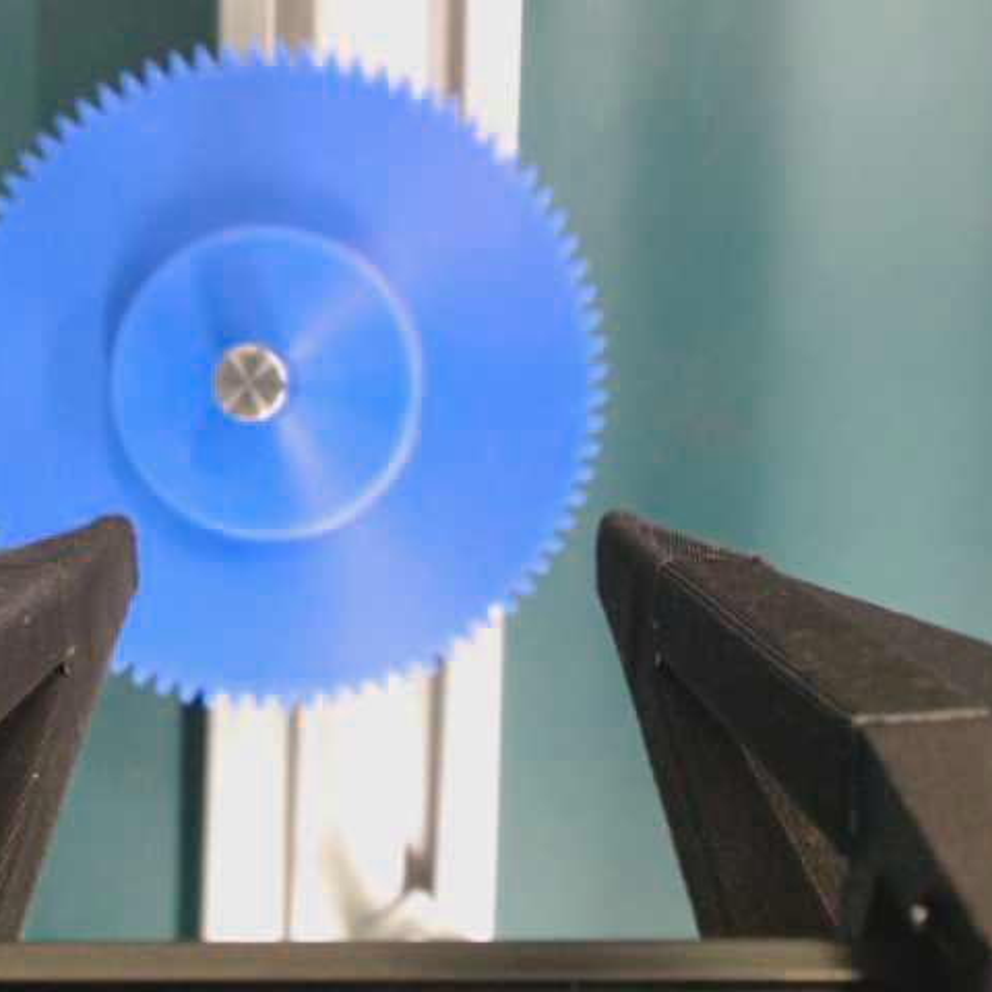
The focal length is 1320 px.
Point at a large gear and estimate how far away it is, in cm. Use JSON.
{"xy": [273, 383], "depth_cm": 21.1}
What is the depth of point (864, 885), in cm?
9.2
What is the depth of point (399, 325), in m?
0.225
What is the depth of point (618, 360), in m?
0.286
